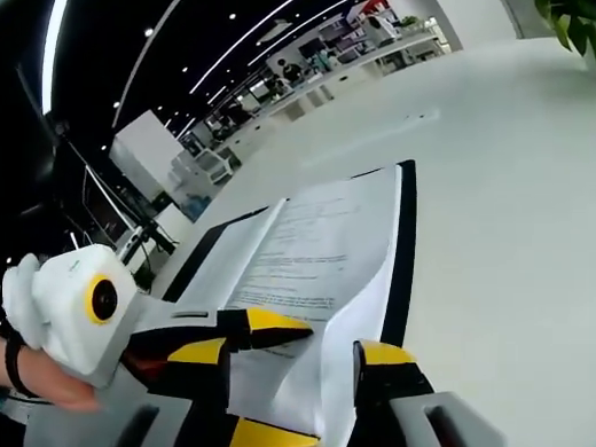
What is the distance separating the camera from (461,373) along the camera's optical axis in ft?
0.298

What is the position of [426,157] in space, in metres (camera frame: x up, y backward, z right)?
(0.081, -0.256, 0.156)

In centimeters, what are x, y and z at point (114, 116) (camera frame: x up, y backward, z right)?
(202.9, -313.2, -328.1)

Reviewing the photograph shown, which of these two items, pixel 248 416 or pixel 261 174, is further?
pixel 261 174

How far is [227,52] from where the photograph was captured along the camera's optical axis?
4.303m

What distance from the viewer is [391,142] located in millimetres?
336

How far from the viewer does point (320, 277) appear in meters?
0.207

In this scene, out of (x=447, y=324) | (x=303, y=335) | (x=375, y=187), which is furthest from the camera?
(x=375, y=187)

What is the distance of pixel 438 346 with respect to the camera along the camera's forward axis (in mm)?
112

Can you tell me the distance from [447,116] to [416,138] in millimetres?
74

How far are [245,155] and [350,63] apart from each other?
1.718m

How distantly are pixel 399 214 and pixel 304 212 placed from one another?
127 mm

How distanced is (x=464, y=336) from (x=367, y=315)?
6.8 centimetres

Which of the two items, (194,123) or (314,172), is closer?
(314,172)

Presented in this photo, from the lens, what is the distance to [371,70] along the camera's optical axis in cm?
212.5

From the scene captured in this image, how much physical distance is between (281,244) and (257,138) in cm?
260.7

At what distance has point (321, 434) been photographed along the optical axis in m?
0.099

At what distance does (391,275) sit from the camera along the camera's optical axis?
169 mm

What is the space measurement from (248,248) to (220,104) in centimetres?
557.3

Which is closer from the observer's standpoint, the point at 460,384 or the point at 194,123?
the point at 460,384

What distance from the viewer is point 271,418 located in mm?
120

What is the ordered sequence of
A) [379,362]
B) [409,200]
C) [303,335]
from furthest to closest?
[409,200]
[303,335]
[379,362]

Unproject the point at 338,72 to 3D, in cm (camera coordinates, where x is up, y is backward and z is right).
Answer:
(147.7, -201.7, 41.0)
